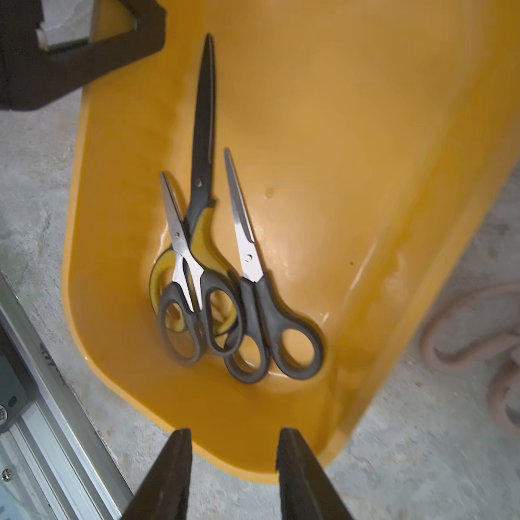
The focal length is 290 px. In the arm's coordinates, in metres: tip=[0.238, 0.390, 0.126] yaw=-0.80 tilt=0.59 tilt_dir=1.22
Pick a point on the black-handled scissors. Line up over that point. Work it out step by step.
Black-handled scissors: pixel (268, 318)
Spot straight below the gripper: (280, 365)
Error right in the image ≈ -0.007 m
Error up in the image ≈ 0.027 m
Image right, in the arm's axes = (cos(yaw), sin(yaw)) = (cos(-0.80), sin(-0.80)) = (0.697, -0.717)
Image up, in the arm's axes = (-sin(yaw), cos(yaw)) = (0.717, 0.697)
Move = error right * image right + error up * image up = -0.007 * (0.697, -0.717) + 0.027 * (0.717, 0.697) = (0.014, 0.024) m
New position = tip + move = (0.238, 0.390) + (0.014, 0.024) = (0.252, 0.414) m
Distance to move = sqrt(0.014^2 + 0.024^2) = 0.028 m
Lined up already (within 0.02 m)? 0.028 >= 0.02, so no
